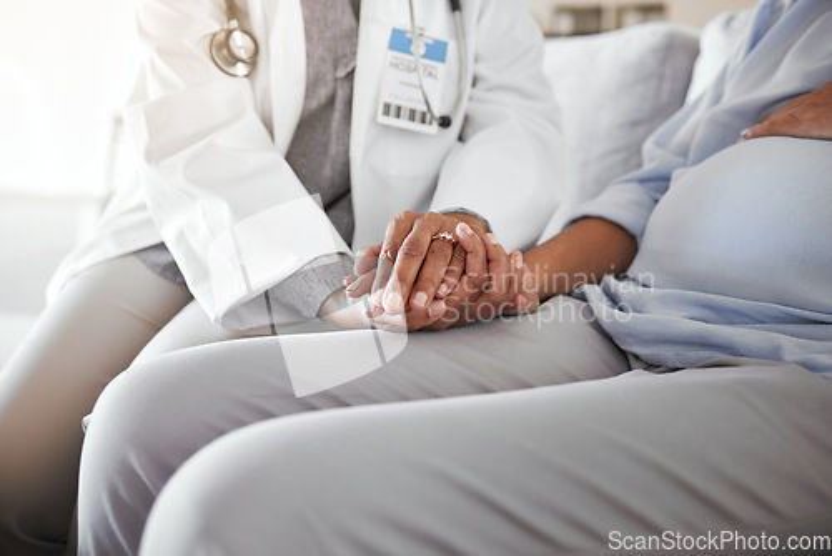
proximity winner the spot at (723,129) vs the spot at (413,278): the spot at (413,278)
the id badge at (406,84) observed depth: 38 inches
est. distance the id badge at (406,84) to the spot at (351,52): 3 inches
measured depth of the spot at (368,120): 37 inches
